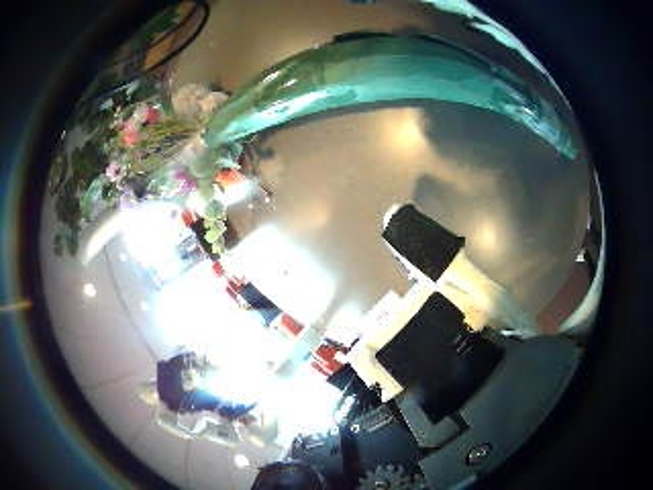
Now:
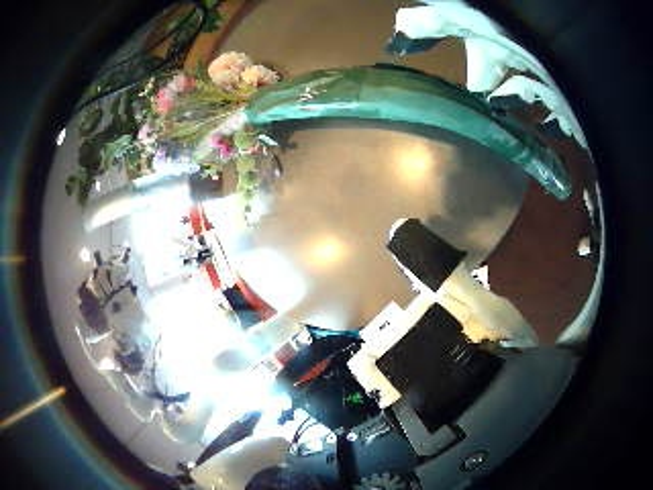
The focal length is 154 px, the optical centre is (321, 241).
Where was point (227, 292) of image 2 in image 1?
[244, 293]
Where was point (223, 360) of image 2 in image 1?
[281, 376]
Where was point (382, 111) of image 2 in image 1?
moved
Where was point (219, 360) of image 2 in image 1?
[278, 377]
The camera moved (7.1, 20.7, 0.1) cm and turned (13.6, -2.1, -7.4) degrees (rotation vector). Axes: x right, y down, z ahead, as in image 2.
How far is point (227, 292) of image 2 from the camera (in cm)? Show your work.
Same point in image 1: (244, 293)
Lens distortion: too large to triangulate
Depth by eye ≈ 107.0 cm
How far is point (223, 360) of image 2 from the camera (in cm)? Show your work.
Same point in image 1: (281, 376)
Lens distortion: too large to triangulate
Depth by eye ≈ 29.3 cm
